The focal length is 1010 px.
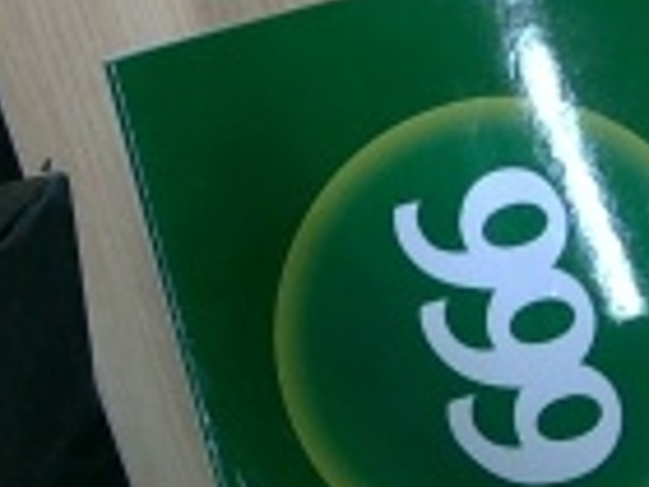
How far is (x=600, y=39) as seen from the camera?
12.0 cm

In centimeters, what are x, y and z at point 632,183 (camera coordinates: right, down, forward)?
(3.8, -0.7, 12.0)

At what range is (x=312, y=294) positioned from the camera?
0.408 feet

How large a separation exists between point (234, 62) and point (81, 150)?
0.087 metres

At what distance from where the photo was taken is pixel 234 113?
12.4 centimetres

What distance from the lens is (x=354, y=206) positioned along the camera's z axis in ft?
0.406

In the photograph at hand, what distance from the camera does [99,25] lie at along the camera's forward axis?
204mm

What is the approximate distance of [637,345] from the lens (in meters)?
0.121

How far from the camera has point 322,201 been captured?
0.407 ft

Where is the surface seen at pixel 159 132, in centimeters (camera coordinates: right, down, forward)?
(-1.9, -1.4, 12.5)

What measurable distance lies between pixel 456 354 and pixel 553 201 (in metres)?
0.022

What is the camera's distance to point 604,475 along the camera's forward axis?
4.79 inches

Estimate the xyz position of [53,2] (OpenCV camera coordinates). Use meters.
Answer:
(-0.052, -0.048, 0.204)

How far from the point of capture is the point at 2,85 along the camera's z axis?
0.669 feet

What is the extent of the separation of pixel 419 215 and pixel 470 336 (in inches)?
0.62
